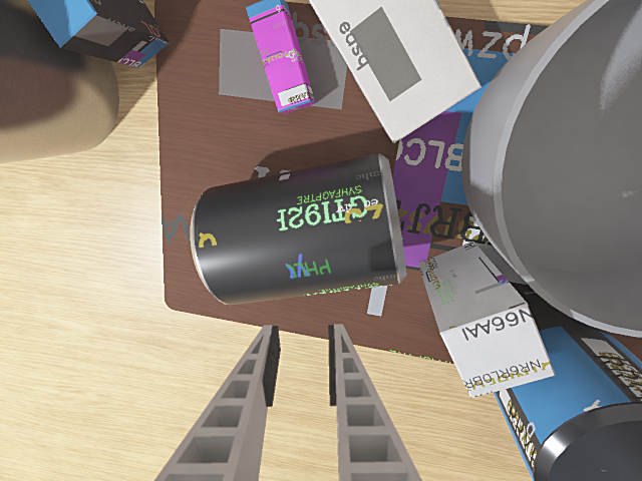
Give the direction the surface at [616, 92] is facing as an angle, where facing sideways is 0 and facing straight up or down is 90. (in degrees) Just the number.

90

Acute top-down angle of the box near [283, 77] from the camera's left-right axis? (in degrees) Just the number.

73

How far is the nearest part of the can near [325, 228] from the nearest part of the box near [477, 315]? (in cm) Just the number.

1.5

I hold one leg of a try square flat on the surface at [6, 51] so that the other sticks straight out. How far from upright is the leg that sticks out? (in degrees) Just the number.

89

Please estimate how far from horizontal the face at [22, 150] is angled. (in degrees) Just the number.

88

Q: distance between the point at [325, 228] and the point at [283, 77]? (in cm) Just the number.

9.6

